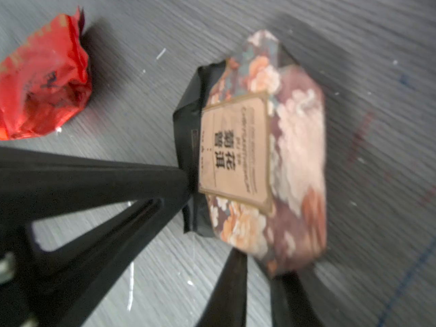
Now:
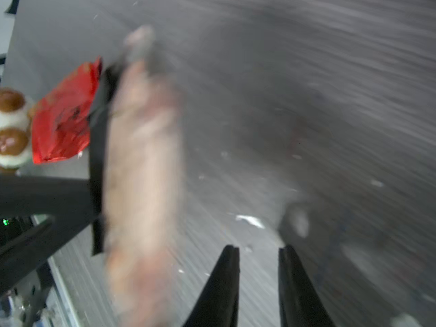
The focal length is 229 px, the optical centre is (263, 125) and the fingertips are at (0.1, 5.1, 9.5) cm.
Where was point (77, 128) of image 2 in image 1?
[52, 99]
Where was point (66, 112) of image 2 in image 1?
[38, 77]
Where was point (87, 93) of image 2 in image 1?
[64, 55]
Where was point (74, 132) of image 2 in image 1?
[49, 103]
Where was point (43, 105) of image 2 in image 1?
[8, 66]
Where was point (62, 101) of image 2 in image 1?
[32, 63]
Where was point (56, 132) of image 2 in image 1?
[26, 102]
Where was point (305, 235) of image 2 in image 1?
[368, 264]
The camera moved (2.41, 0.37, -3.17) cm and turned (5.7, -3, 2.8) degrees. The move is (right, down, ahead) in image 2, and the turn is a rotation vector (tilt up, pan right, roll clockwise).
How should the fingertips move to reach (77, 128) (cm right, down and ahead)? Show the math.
Same point in image 1: (52, 99)
Lens distortion: small
With the camera's turn undone = (52, 99) rotated by (-5.7, 3, -2.8) degrees = (74, 132)
Shift in y = 132 - 128 = 4 px, too small to triangulate
Depth by eye ≈ 18.6 cm
Right of the camera = (x - centre x) · depth / focal length = (77 - 263) · 18.6 / 229 = -15.1 cm
Down from the camera = (y - centre y) · depth / focal length = (128 - 125) · 18.6 / 229 = 0.2 cm
Offset = (right, down, depth) - fingertips = (-15.1, 0.2, 18.6) - (0.1, 5.1, 9.5) = (-15.2, -4.9, 9.1) cm
Between the fingers? no
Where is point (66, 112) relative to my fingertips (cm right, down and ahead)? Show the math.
Same point in image 1: (38, 77)
Lens distortion: small
With the camera's turn undone = (38, 77) rotated by (-5.7, 3, -2.8) degrees = (62, 112)
Shift in x = 62 - 66 = -4 px, too small to triangulate
Depth by eye ≈ 18.9 cm
Right of the camera ≈ -16.4 cm
Down from the camera ≈ -1.0 cm
Offset = (right, down, depth) - fingertips = (-16.4, -1.0, 18.9) - (0.1, 5.1, 9.5) = (-16.5, -6.1, 9.4) cm
Between the fingers? no
